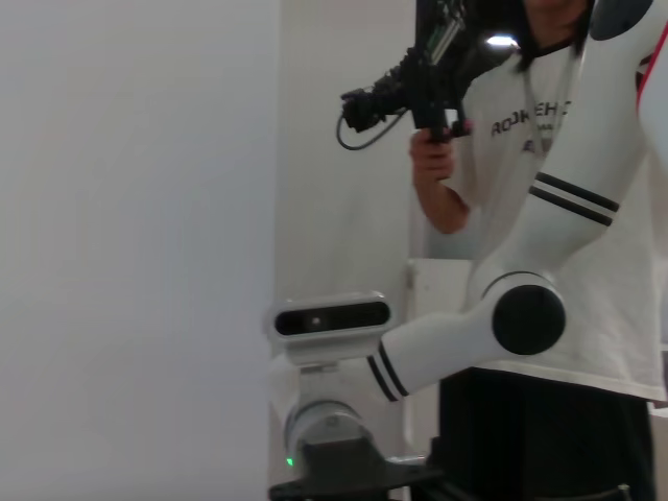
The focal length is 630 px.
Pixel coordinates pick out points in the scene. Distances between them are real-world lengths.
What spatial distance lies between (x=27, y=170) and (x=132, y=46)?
0.720ft

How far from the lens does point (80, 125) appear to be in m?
0.86

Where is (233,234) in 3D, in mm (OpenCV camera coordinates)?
(-129, -27, 874)

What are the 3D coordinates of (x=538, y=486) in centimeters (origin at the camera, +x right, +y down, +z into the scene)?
(39.6, 43.9, 120.5)

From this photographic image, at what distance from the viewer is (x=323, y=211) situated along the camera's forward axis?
166.1 cm

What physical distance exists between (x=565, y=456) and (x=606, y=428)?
9.1 cm

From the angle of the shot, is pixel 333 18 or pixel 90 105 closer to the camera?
pixel 90 105

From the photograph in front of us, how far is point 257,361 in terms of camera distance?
866 millimetres

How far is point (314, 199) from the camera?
166.5cm

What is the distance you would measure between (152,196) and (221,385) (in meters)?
0.27

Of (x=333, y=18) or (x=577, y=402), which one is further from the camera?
(x=333, y=18)

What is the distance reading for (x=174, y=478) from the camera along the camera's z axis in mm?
834

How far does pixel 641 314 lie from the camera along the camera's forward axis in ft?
3.43

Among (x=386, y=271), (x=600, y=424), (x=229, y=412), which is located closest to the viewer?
(x=229, y=412)

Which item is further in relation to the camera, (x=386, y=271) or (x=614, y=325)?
(x=386, y=271)

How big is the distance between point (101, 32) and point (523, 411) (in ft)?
3.26

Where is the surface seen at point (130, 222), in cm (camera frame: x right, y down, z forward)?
(-26.3, -4.1, 85.8)

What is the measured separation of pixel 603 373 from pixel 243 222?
2.174ft

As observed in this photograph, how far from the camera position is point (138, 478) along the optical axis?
0.83m

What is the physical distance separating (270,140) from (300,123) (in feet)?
2.68

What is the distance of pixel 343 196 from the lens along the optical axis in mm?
1717

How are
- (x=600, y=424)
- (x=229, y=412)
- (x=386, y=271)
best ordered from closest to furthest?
(x=229, y=412) → (x=600, y=424) → (x=386, y=271)

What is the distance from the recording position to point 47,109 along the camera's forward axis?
85.8cm
